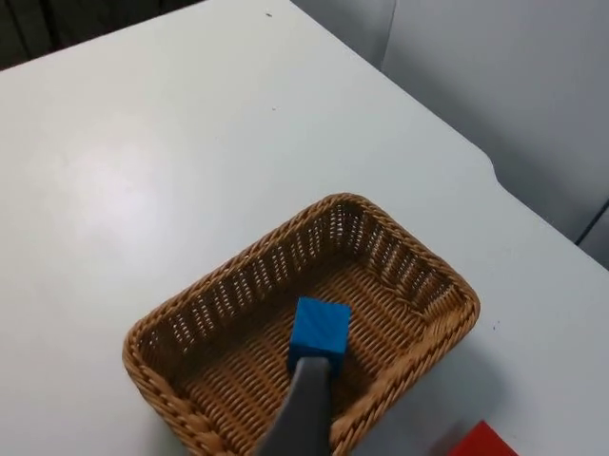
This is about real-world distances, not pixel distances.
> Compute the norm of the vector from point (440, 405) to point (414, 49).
543 mm or so.
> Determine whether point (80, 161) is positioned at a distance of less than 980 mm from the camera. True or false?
true
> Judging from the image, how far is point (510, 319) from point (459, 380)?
Roughly 101 mm.
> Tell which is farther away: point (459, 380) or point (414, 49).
Farther: point (414, 49)
